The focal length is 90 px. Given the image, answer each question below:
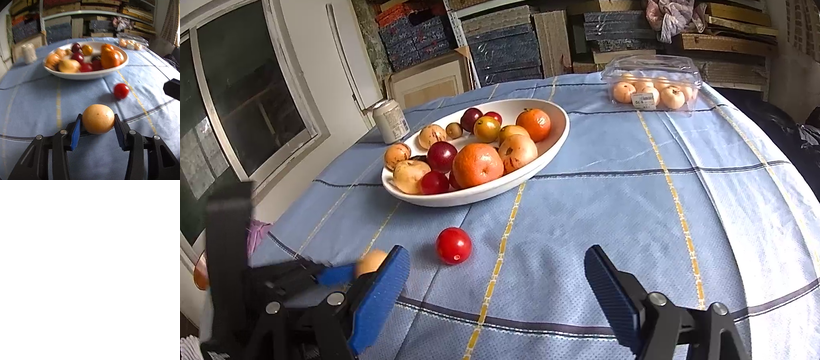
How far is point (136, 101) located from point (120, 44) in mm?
371

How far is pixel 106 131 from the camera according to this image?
98mm

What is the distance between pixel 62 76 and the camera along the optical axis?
0.177 m

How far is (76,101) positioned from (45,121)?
7.1 centimetres

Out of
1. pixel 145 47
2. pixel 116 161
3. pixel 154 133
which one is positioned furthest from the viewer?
pixel 145 47

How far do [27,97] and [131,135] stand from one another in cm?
22.5

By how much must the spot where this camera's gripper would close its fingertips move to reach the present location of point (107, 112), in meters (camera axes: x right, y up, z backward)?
(0.009, 0.013, 0.025)

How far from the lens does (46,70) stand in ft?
0.807

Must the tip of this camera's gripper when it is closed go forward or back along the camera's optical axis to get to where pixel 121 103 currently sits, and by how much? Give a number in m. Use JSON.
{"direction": "forward", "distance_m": 0.025}

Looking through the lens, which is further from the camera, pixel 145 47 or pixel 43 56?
pixel 145 47

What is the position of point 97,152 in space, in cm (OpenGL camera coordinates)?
(0.8, -8.9, -9.7)

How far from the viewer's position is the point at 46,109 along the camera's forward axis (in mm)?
148

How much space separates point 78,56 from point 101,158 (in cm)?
22.3

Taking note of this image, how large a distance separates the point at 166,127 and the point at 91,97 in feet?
0.568

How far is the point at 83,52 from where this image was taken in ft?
0.898

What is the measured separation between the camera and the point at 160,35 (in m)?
0.906

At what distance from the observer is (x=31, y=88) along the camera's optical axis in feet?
0.631

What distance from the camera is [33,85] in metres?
0.200

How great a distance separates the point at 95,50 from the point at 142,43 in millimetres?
293

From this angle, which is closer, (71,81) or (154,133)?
(154,133)

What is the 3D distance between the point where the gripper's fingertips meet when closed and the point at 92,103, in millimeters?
33

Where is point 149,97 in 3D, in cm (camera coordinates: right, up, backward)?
(13.8, -1.5, -16.1)

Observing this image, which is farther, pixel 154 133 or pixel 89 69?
pixel 89 69

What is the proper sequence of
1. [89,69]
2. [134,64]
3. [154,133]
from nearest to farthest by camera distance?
[154,133] < [89,69] < [134,64]

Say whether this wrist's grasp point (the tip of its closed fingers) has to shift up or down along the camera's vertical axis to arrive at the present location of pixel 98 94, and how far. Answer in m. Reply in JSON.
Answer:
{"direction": "up", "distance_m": 0.032}

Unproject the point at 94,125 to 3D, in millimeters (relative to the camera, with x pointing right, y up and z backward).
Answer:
(4, -42, -96)

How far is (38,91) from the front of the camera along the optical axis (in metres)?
0.182
